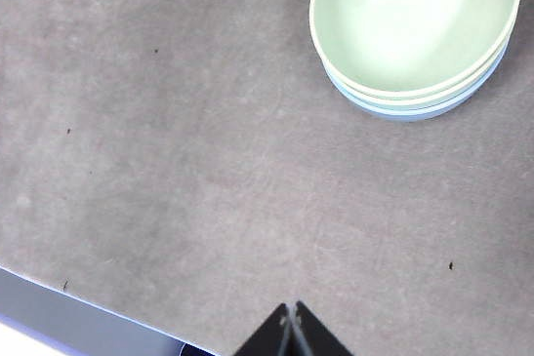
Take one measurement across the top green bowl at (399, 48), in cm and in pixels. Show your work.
Actual span: about 11.8 cm
Opposite edges: (316, 48), (498, 48)
Span in the image = 498 - 316 = 182 px
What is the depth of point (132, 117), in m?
0.439
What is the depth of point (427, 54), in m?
0.371
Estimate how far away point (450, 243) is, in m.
0.342
